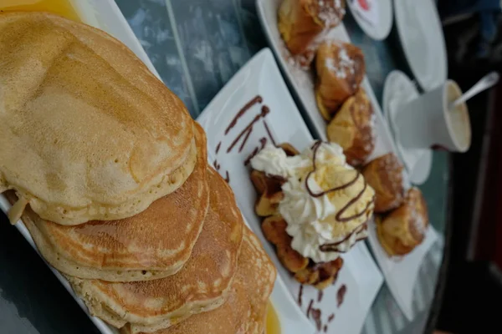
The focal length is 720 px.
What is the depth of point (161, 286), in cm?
48.6
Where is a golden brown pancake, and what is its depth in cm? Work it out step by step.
Location: (131, 235)
Opposite edges: (51, 263), (208, 204)
Span in the image = √((208 − 51)² + (263 − 204)²) = 168 px
Real span ≈ 10.8 cm
Distance from the camera = focal length × real span / span in the image = 720 × 10.8 / 168 = 46.3 cm
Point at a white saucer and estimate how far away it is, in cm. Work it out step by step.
Location: (391, 109)
Opposite edges: (391, 72), (420, 184)
Span in the image = √((420 − 391)² + (184 − 72)²) = 116 px
Real span ≈ 13.8 cm
Distance from the camera = focal length × real span / span in the image = 720 × 13.8 / 116 = 85.7 cm
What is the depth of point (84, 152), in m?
0.439
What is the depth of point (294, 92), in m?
0.696
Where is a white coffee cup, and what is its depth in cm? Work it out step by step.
Location: (435, 121)
Opposite edges: (394, 125), (468, 117)
Span in the image = √((468 − 394)² + (125 − 117)²) = 74 px
Real span ≈ 8.5 cm
Distance from the camera = focal length × real span / span in the image = 720 × 8.5 / 74 = 82.7 cm
